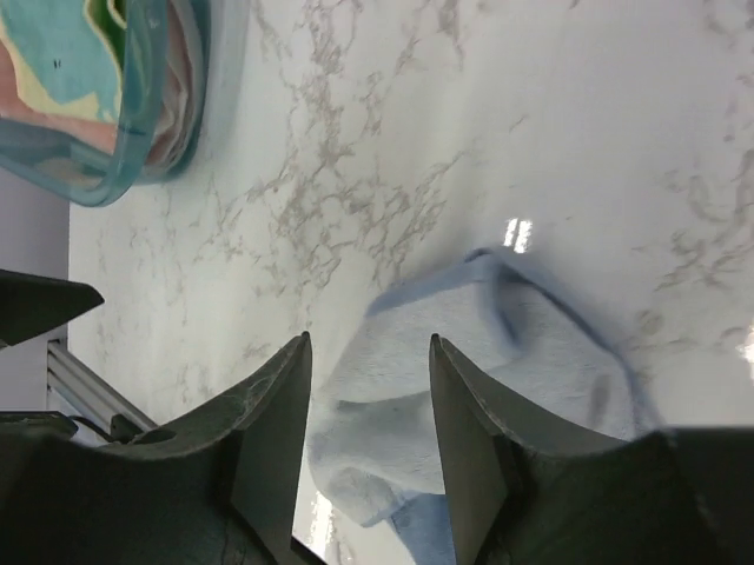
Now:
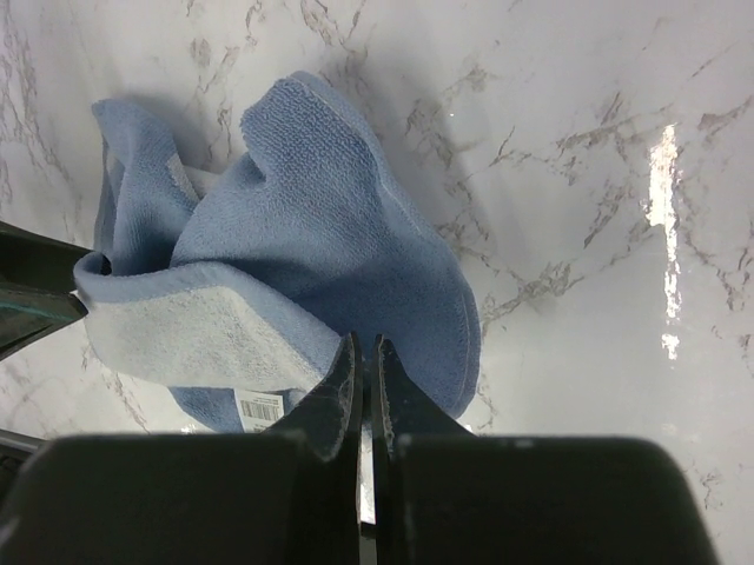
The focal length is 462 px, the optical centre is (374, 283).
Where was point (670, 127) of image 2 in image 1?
out of view
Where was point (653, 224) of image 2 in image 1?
out of view
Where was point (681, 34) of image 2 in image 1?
out of view
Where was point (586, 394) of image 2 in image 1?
out of view
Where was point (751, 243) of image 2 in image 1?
out of view
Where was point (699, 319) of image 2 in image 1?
out of view
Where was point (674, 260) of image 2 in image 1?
out of view
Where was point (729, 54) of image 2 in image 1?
out of view
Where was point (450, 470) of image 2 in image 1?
on the gripper
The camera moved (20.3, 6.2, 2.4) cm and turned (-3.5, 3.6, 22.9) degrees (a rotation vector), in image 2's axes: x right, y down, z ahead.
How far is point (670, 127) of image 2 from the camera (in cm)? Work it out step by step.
In image 1: out of view, so can't triangulate
Depth ≈ 15.0 cm
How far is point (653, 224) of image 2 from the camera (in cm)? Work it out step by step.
In image 1: out of view, so can't triangulate
Depth ≈ 16.2 cm
